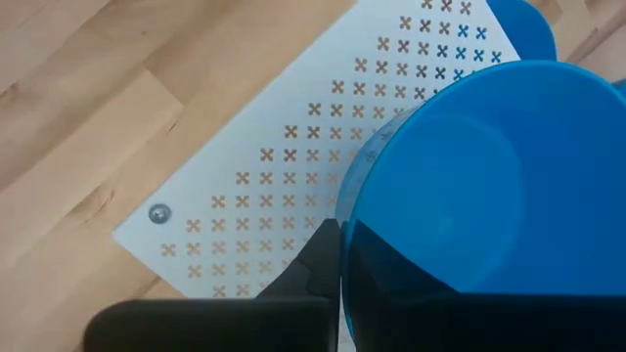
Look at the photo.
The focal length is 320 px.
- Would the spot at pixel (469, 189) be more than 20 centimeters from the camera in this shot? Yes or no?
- No
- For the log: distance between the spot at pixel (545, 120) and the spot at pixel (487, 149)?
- About 2.4 centimeters
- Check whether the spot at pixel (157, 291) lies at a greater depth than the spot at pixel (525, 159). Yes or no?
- Yes
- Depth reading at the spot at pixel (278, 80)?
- About 14.9 centimeters
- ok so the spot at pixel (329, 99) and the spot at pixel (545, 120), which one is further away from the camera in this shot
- The spot at pixel (329, 99)
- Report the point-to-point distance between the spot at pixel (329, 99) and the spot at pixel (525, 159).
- About 9.5 centimeters
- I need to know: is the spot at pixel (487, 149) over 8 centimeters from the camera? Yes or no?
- Yes
